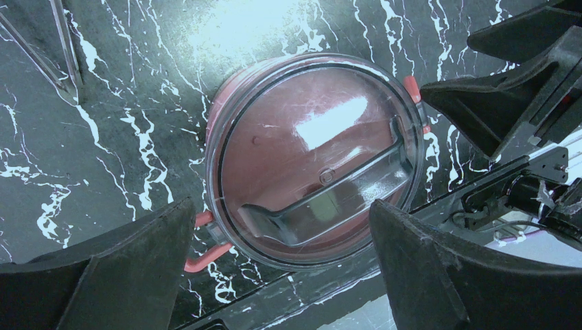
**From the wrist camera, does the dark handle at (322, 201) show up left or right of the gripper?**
Right

